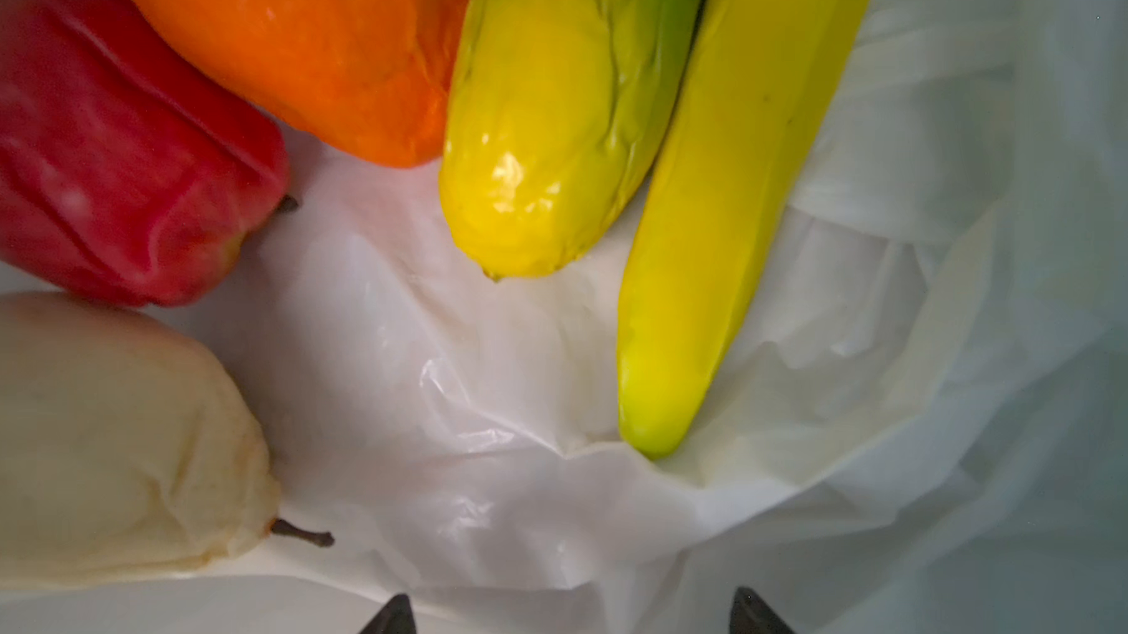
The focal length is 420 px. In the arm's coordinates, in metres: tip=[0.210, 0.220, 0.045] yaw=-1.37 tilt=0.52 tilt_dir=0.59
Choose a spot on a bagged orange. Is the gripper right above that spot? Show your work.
Bagged orange: at (337, 55)
Going straight down, the gripper lands at: (581, 556)
Error right in the picture ≈ -0.036 m
Error up in the picture ≈ 0.105 m
Picture right, in the arm's axes = (cos(yaw), sin(yaw)) = (cos(-1.37), sin(-1.37)) = (0.199, -0.980)
Picture up, in the arm's axes = (-sin(yaw), cos(yaw)) = (0.980, 0.199)
Move = error right * picture right + error up * picture up = -0.036 * (0.199, -0.980) + 0.105 * (0.980, 0.199) = (0.096, 0.056) m
Target = tip + move = (0.210, 0.220) + (0.096, 0.056) = (0.306, 0.276) m
Length of the move = sqrt(0.096^2 + 0.056^2) = 0.111 m
Lined up (within 0.02 m)? 0.111 >= 0.02, so no
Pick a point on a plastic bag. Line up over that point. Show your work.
Plastic bag: at (499, 499)
Going straight down, the gripper lands at: (581, 556)
Error right in the picture ≈ -0.024 m
Error up in the picture ≈ 0.015 m
Picture right, in the arm's axes = (cos(yaw), sin(yaw)) = (cos(-1.37), sin(-1.37)) = (0.199, -0.980)
Picture up, in the arm's axes = (-sin(yaw), cos(yaw)) = (0.980, 0.199)
Move = error right * picture right + error up * picture up = -0.024 * (0.199, -0.980) + 0.015 * (0.980, 0.199) = (0.010, 0.027) m
Target = tip + move = (0.210, 0.220) + (0.010, 0.027) = (0.220, 0.247) m
Length of the move = sqrt(0.010^2 + 0.027^2) = 0.029 m
Lined up before moving (within 0.02 m)? 0.029 >= 0.02, so no
